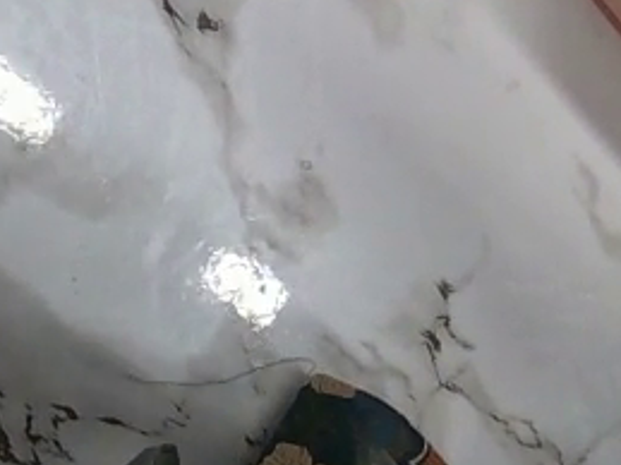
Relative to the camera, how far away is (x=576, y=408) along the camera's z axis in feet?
0.647

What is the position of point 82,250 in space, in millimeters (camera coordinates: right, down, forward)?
(-37, 3, 153)

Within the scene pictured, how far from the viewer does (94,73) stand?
15.3 cm

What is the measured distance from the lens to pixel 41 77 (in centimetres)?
14.9

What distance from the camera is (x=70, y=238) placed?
0.501 ft

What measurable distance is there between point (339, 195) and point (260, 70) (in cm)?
2.6

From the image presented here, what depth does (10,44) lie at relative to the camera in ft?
0.483

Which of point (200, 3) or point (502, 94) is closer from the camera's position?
point (200, 3)

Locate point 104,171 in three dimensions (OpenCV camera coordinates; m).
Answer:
(-0.033, -0.010, 0.154)

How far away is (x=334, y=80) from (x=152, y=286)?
48mm

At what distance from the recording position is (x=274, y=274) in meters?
0.167

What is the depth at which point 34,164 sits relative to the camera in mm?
150

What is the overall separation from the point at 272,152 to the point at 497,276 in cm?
5.3

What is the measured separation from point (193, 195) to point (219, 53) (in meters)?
0.024

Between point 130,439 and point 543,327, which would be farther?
point 543,327

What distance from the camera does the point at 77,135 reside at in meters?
0.152

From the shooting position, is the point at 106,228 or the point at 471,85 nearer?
the point at 106,228

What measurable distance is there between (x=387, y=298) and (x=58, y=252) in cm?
6.1

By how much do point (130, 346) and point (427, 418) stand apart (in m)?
0.062

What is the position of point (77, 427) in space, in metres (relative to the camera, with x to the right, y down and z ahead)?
(-0.039, 0.033, 0.155)

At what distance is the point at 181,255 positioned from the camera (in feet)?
0.525
